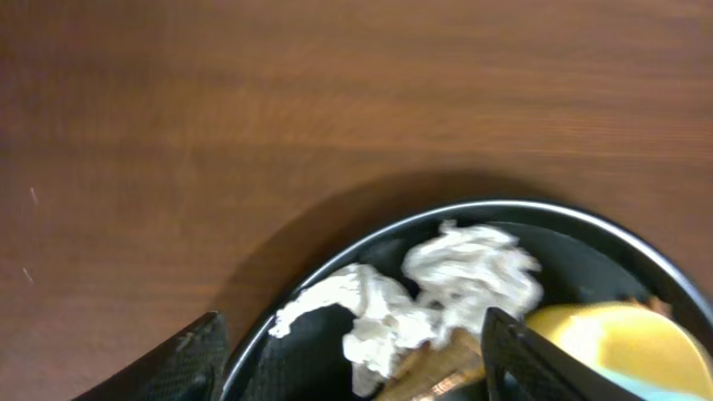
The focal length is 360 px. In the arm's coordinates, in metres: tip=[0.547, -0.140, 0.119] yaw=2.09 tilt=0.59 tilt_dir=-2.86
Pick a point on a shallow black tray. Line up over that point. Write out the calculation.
Shallow black tray: pixel (603, 266)
Going straight down, the gripper lands at: (325, 285)
Offset right in the picture ≈ 0.189 m
Offset up in the picture ≈ 0.008 m
Picture right, in the arm's axes = (cos(yaw), sin(yaw)) = (cos(2.09), sin(2.09)) = (-0.496, 0.868)
Picture up, in the arm's axes = (-sin(yaw), cos(yaw)) = (-0.868, -0.496)
Move = offset right · picture right + offset up · picture up = 0.189 · (-0.496, 0.868) + 0.008 · (-0.868, -0.496) = (-0.101, 0.160) m
Goal = tip + move = (0.547, -0.140) + (-0.101, 0.160) = (0.446, 0.020) m
Length of the move = √((-0.101)² + 0.160²) = 0.189 m
Lined up before the move (within 0.02 m)? 0.189 ≥ 0.02, so no
